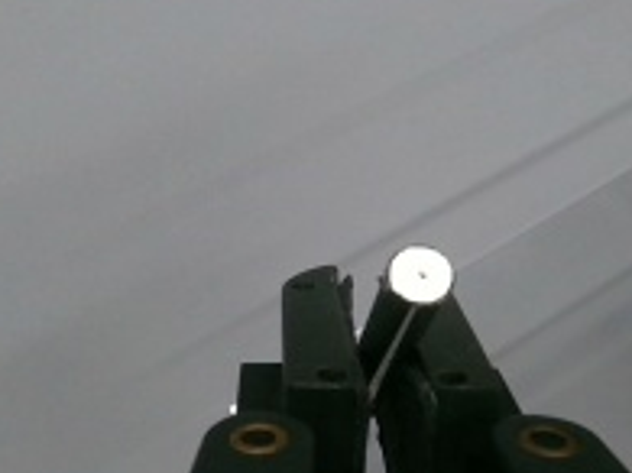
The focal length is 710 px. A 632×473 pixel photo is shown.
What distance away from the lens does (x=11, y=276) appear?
189mm

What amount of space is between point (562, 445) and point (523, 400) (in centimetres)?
10.7

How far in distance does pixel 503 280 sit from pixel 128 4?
0.160 m

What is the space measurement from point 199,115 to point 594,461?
0.178 metres

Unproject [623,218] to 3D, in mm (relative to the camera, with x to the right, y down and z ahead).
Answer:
(89, -5, 208)

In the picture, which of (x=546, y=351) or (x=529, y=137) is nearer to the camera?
(x=546, y=351)

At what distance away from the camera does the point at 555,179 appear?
215mm

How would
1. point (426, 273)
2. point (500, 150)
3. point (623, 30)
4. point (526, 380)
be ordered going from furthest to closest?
point (623, 30)
point (500, 150)
point (526, 380)
point (426, 273)

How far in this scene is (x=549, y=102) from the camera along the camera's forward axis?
0.233 meters

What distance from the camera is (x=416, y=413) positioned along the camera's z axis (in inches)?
3.25

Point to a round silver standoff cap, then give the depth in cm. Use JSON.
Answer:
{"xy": [419, 273], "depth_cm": 8.3}

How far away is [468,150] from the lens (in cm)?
22.0

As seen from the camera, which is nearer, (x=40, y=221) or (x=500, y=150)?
(x=40, y=221)

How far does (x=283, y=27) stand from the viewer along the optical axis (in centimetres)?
24.8

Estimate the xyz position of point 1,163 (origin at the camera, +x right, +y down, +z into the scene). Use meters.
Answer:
(-0.095, -0.022, 0.211)

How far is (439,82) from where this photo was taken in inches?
9.27

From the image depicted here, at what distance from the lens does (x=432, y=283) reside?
3.24 inches

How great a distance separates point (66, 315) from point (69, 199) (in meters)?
0.039
